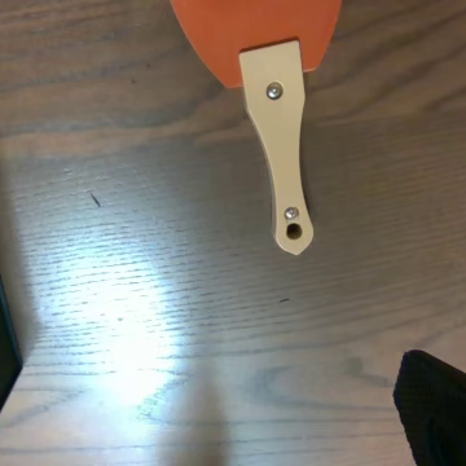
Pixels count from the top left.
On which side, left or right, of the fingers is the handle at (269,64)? right
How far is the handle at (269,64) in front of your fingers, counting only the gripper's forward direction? 7 inches
